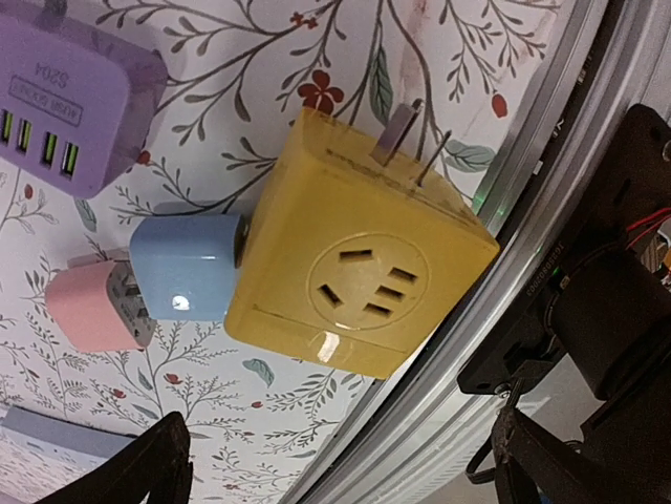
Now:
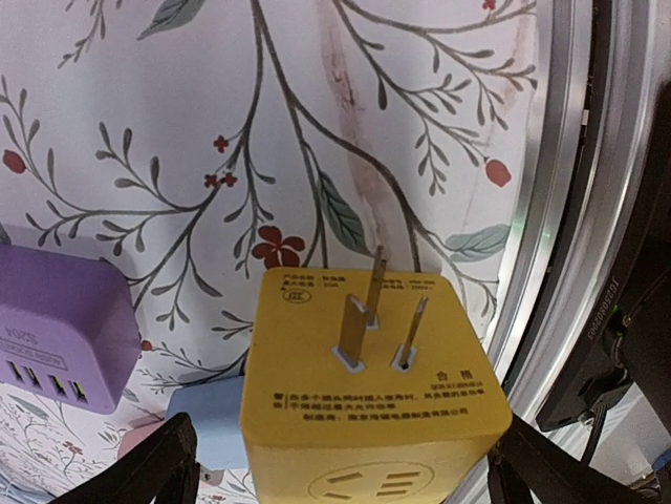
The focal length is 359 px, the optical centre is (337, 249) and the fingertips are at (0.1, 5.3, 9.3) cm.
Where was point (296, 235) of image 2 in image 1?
[340, 88]
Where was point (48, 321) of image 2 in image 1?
[102, 61]
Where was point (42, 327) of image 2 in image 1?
[89, 67]
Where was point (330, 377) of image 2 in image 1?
[368, 162]
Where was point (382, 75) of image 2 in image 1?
[449, 3]
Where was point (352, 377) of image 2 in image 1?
[383, 170]
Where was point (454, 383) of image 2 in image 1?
[455, 210]
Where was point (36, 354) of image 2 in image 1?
[52, 101]
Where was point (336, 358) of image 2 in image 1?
[369, 158]
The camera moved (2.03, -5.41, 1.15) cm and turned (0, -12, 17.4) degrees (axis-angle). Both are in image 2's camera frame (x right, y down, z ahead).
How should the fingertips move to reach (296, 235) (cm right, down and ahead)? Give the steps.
Match in image 1: (340, 88)
Lens distortion: too large to triangulate
Depth by eye ~ 10.5 cm
Right of the camera = (x - centre x) * depth / focal length = (296 - 337) * 10.5 / 359 = -1.2 cm
Down from the camera = (y - centre y) * depth / focal length = (235 - 249) * 10.5 / 359 = -0.4 cm
Offset = (right, down, depth) - fingertips = (-1.2, -0.4, 10.5) - (0.1, 5.3, 9.3) = (-1.3, -5.7, 1.2) cm
If I closed now, would that point be between the fingertips? no
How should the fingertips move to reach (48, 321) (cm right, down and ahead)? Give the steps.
Match in image 1: (102, 61)
Lens distortion: too large to triangulate
Depth by eye ~ 7.9 cm
Right of the camera ~ -8.4 cm
Down from the camera ~ 2.1 cm
Offset = (right, down, depth) - fingertips = (-8.4, 2.1, 7.9) - (0.1, 5.3, 9.3) = (-8.5, -3.2, -1.4) cm
If I closed now, would that point be between the fingertips? no
